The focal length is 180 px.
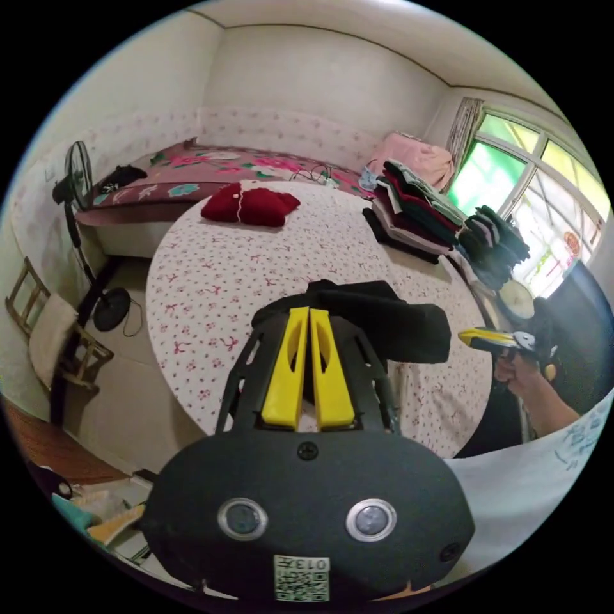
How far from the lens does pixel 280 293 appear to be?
0.361 m

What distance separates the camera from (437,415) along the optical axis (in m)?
0.284

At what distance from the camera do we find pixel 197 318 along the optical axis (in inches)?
11.00

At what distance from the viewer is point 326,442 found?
0.048 m

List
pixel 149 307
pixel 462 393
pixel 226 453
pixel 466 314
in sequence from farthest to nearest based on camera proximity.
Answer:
pixel 466 314, pixel 462 393, pixel 149 307, pixel 226 453

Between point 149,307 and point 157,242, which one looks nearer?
point 149,307

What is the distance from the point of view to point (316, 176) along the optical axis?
3.733 ft

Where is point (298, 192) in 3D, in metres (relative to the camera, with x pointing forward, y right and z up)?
(0.718, -0.051, 0.545)

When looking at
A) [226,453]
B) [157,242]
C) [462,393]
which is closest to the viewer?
[226,453]

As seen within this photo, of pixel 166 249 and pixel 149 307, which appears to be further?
pixel 166 249

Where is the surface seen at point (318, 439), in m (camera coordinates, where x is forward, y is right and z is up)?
(0.049, 0.003, -0.041)

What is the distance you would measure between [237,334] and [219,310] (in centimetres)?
6.1

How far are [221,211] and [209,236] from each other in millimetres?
86

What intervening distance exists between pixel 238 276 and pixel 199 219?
284 mm

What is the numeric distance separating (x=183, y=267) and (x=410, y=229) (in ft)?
2.295

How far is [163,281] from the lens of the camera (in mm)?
297

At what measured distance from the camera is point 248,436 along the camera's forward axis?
4.9 cm

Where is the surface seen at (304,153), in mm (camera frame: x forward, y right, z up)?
(1803, -62, 2041)

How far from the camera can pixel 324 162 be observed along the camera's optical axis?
1.885m

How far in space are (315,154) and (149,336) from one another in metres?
2.633

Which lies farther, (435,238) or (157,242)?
(157,242)

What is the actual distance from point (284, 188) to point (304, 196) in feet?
0.365

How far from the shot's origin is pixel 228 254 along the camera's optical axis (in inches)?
15.12
